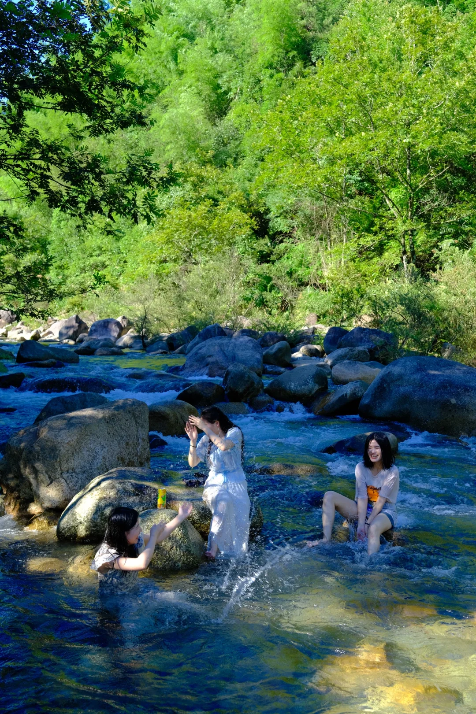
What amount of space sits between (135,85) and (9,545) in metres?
5.59

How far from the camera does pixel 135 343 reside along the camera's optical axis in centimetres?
2409

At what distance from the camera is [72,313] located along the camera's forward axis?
111ft

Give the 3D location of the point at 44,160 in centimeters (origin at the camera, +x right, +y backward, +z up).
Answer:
(-232, -727, 236)

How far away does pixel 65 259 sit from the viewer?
4300cm

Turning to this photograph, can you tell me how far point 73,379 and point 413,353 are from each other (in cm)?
832

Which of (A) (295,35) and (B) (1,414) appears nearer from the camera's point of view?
(B) (1,414)

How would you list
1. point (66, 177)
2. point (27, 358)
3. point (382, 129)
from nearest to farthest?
point (66, 177)
point (27, 358)
point (382, 129)

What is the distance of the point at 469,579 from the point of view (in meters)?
5.06

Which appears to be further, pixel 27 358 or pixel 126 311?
pixel 126 311

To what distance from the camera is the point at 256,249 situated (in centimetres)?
2958

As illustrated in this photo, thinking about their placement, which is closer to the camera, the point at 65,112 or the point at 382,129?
the point at 65,112

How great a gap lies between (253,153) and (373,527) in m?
31.0

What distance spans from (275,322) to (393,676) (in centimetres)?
1942

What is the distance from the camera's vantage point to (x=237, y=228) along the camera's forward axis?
28.4 metres

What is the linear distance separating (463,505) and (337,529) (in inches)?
72.8

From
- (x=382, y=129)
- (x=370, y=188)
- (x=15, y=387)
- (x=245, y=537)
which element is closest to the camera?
(x=245, y=537)

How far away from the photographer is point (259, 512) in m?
6.10

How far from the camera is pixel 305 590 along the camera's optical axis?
484 centimetres

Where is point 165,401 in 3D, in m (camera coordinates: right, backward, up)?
(-1.29, -10.73, -0.79)

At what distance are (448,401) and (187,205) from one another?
71.3 ft

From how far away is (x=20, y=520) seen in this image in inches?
249

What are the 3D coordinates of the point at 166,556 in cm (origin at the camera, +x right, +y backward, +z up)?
(-60, -511, -168)
